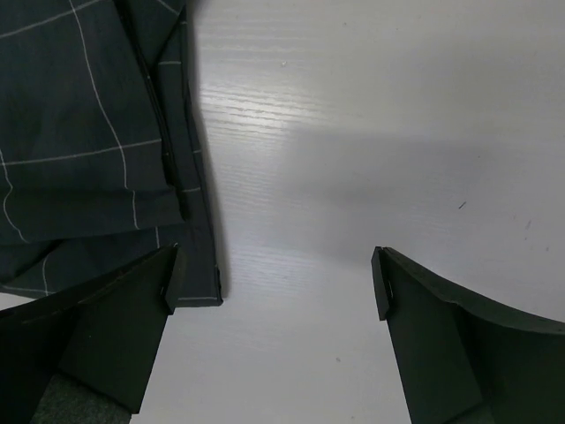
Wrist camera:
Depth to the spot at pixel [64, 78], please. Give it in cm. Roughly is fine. 24 centimeters
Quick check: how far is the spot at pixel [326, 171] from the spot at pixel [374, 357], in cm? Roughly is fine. 16 centimeters
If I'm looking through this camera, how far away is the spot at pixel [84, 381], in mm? 84 millimeters
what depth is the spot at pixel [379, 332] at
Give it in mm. 273 millimeters
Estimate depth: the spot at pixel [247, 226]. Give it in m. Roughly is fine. 0.27 meters
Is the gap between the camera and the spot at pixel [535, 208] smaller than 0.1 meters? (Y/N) N
